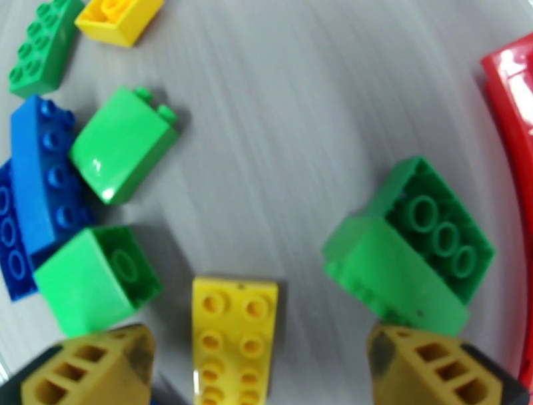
Q1. Reading the photo left to right like a line of English text, do you come to the green brick @ (98, 279) before or after the photo's centre?
[A] before
[B] after
A1. [A]

Q2. If a horizontal line swept down the image from its top edge, which would it touch first, the blue lego @ (52, 211) or the green lego @ (126, 136)?
[A] the green lego
[B] the blue lego
A2. [A]

